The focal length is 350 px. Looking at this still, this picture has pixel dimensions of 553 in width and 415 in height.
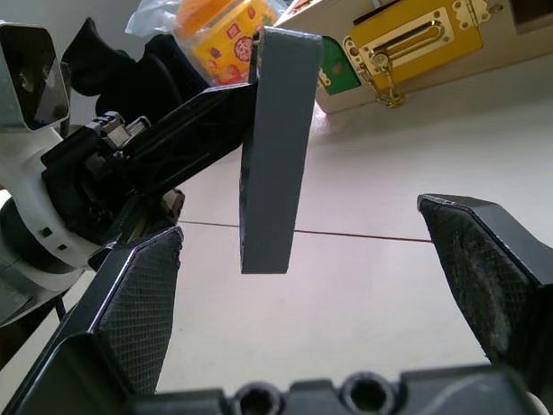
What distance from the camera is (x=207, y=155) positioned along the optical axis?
142 millimetres

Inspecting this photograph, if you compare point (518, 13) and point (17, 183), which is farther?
point (518, 13)

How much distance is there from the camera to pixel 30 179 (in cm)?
14.8

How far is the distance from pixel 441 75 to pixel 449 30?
4.7cm

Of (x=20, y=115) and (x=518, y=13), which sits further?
(x=518, y=13)

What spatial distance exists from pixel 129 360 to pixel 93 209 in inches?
4.15

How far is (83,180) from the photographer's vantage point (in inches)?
6.02

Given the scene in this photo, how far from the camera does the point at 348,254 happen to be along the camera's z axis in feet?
0.858

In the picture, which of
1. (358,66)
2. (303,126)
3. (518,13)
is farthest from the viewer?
(358,66)

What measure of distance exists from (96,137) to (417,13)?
0.892 ft

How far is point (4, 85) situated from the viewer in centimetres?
12.8

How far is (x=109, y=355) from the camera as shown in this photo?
0.063 meters

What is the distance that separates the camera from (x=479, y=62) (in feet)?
1.024

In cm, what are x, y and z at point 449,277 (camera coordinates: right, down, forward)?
(4.3, 1.7, 8.8)

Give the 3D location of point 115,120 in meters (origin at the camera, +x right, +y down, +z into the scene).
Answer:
(-0.078, -0.042, 0.170)

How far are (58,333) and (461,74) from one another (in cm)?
36.8

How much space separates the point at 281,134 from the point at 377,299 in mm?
145

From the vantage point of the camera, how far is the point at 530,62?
0.294 metres

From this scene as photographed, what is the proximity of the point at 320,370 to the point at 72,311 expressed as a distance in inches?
6.94

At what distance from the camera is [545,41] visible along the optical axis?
0.282 metres

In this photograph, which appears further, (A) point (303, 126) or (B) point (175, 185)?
(B) point (175, 185)

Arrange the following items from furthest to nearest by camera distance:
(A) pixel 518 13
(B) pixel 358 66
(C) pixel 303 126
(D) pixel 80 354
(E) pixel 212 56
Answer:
(E) pixel 212 56
(B) pixel 358 66
(A) pixel 518 13
(C) pixel 303 126
(D) pixel 80 354

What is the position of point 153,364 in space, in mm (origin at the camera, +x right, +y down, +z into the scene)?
(-26, 34, 76)
